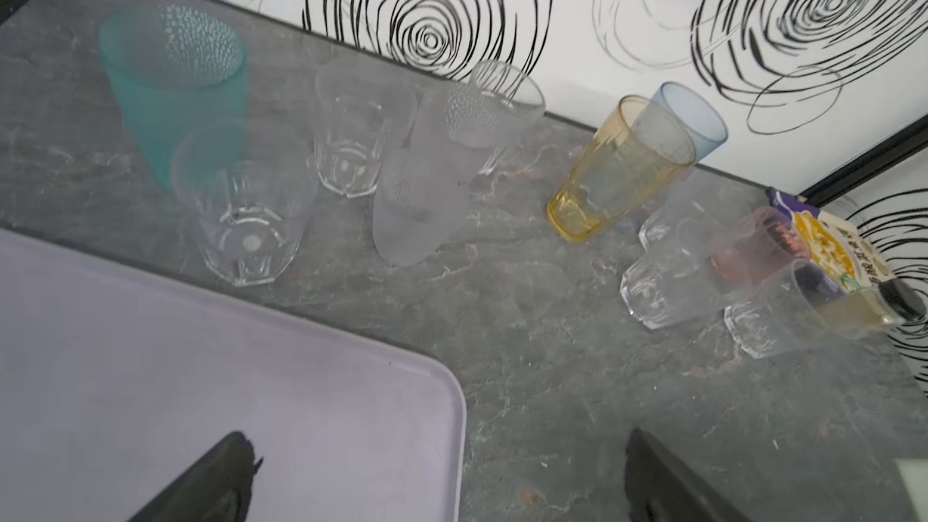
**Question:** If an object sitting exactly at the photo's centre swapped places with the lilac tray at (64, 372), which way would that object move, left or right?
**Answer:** left

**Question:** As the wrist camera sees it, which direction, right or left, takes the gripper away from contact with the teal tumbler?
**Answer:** right

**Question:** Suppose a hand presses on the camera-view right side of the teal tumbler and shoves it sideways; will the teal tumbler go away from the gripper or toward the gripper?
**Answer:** away from the gripper

